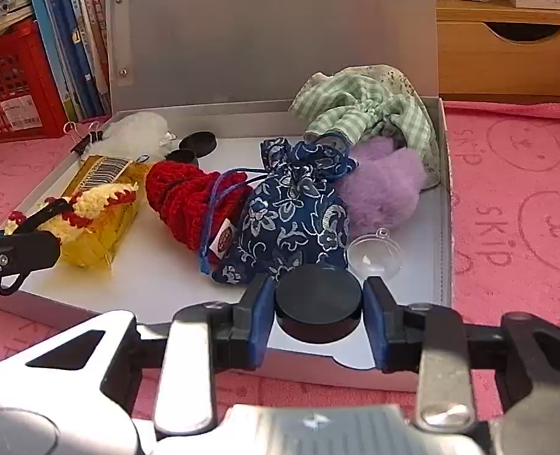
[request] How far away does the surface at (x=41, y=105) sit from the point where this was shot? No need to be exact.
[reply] about 47 centimetres
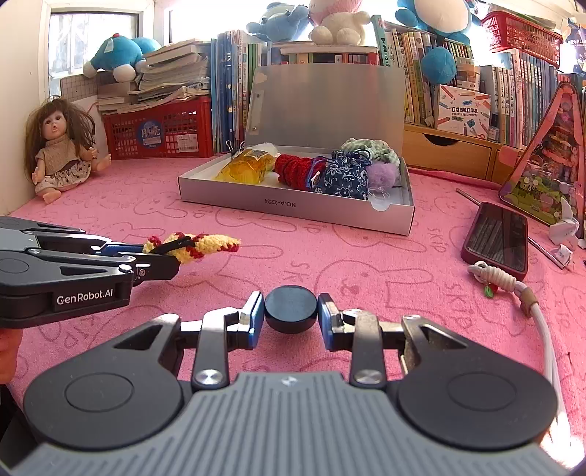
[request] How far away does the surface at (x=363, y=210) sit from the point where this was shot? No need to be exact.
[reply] about 28 centimetres
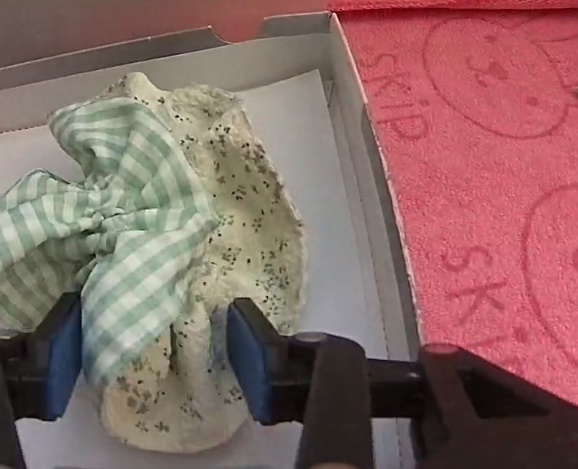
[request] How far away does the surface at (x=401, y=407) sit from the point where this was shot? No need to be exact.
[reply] about 9 centimetres
